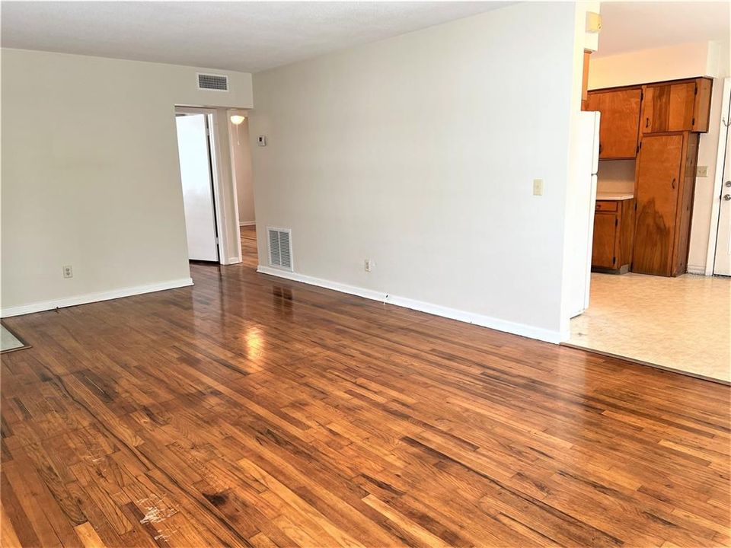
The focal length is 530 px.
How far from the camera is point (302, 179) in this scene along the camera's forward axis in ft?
20.2

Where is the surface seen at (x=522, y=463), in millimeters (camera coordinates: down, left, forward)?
(872, -725, 2428)

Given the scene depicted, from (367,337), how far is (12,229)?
3.64 meters

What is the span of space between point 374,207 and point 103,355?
2774mm

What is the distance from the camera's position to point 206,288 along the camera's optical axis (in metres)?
6.13

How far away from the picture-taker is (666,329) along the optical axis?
4203 mm

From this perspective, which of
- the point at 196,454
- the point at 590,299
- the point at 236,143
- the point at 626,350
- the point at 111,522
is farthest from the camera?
the point at 236,143

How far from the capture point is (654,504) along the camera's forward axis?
2109 mm

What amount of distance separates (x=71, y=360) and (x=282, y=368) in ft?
5.39

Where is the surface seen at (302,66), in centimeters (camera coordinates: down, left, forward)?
(-230, 70, 583)

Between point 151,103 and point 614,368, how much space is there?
5.31 meters

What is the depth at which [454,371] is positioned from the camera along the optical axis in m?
3.51

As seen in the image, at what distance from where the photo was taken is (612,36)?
16.7 ft

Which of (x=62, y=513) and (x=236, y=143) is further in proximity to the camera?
(x=236, y=143)

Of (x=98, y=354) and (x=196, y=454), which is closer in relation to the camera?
(x=196, y=454)

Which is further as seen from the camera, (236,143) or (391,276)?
(236,143)

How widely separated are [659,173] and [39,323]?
664cm

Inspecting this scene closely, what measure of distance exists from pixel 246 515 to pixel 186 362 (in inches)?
75.1

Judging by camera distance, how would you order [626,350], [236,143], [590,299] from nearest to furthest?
1. [626,350]
2. [590,299]
3. [236,143]

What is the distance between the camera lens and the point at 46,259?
532 cm

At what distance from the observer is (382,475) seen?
236cm

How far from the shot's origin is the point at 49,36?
4.47 meters

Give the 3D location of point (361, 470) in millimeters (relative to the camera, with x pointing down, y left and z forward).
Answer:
(898, 19, 2402)
